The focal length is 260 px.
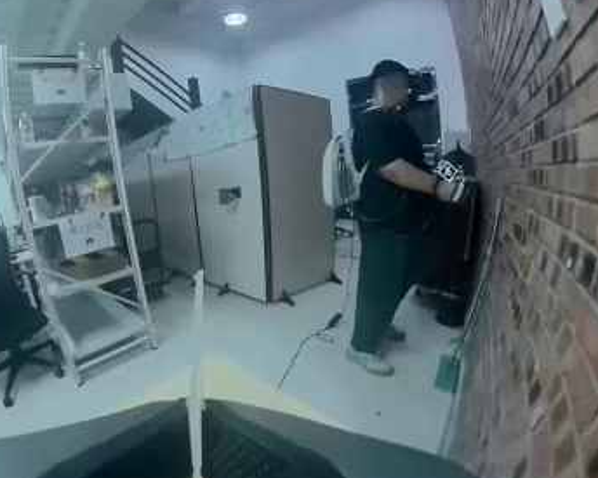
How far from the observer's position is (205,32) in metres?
4.389

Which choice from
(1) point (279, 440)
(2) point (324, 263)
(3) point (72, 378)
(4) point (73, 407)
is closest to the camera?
(1) point (279, 440)

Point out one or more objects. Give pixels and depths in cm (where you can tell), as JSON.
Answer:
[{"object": "card", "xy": [193, 357]}, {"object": "metal rack", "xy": [70, 204], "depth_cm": 110.3}]

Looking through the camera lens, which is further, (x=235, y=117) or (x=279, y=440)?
(x=235, y=117)

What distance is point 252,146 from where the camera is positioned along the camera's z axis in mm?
1986

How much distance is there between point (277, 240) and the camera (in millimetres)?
2206

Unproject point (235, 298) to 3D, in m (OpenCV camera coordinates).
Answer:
(-0.579, 0.558, 2.404)

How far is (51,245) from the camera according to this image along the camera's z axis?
3.860 ft

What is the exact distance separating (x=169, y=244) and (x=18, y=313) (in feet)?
6.658

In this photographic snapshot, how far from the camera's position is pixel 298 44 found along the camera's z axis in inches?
194.88

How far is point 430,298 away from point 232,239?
1.915 m

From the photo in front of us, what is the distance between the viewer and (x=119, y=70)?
3161mm

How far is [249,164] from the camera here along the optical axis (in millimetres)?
2042

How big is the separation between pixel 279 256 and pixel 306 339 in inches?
29.21

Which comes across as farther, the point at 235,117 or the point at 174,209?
the point at 174,209

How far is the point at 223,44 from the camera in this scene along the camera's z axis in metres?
4.703

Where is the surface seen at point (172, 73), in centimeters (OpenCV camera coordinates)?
(-205.3, -313.6, 410.7)

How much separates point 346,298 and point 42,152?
256.9 centimetres
